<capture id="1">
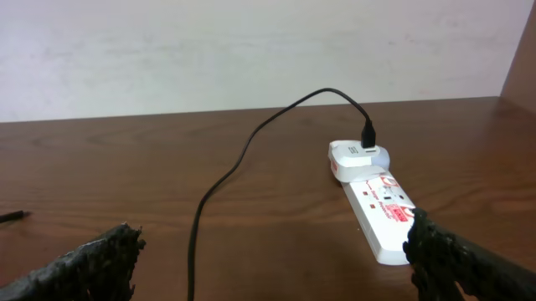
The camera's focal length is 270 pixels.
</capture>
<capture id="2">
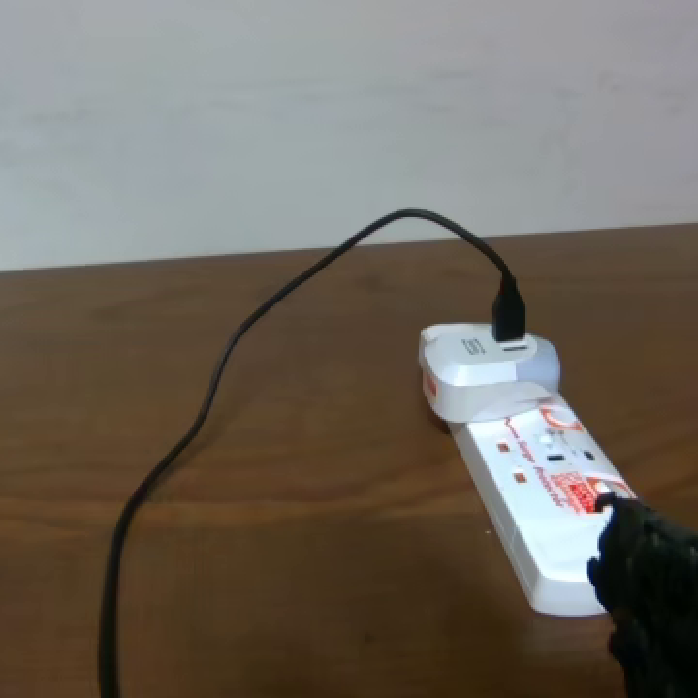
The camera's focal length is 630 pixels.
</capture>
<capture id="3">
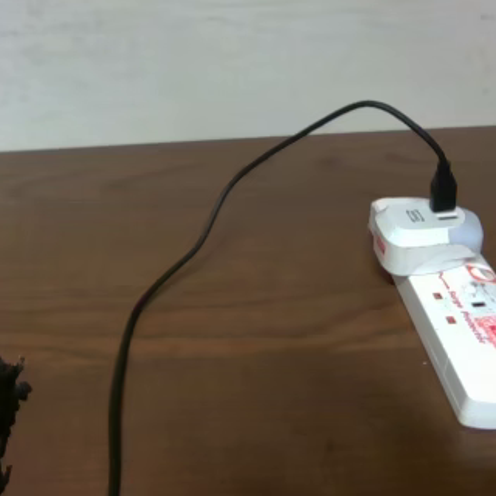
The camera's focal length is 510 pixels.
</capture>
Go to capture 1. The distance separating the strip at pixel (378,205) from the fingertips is 9.8 inches.
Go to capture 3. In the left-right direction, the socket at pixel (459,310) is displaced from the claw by 5.0 inches right.
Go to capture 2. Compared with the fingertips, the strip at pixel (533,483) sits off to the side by 5.0 inches right.
